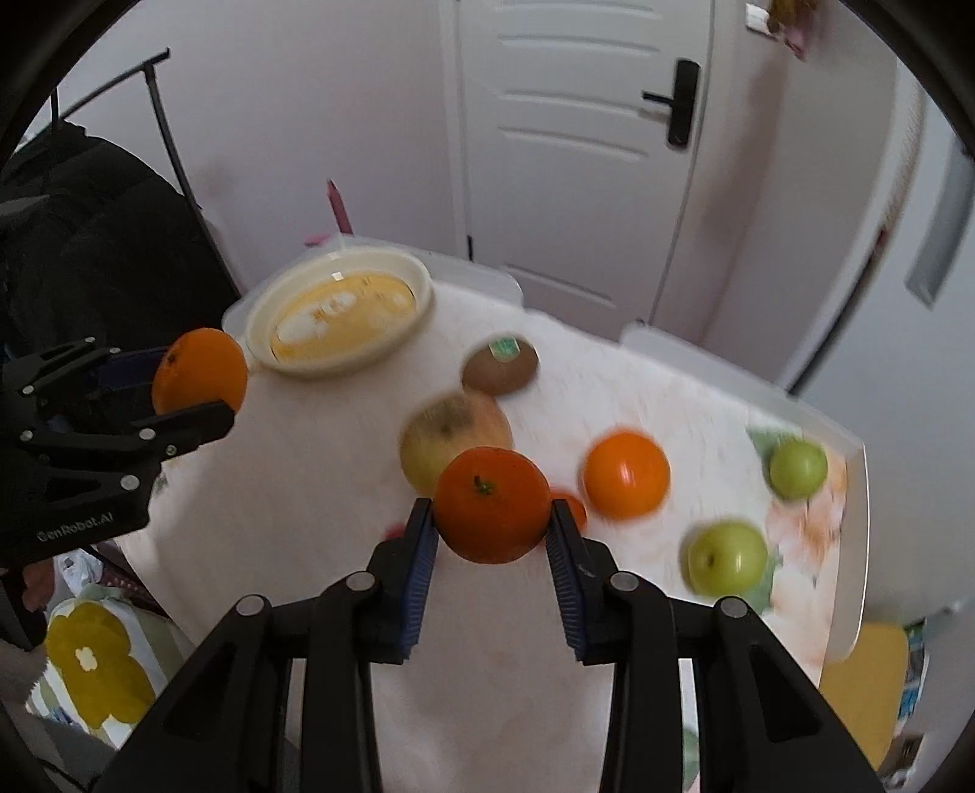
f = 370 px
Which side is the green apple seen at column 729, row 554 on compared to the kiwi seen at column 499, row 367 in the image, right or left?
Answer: right
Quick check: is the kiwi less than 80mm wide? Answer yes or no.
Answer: yes
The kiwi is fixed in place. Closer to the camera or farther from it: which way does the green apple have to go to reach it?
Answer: farther
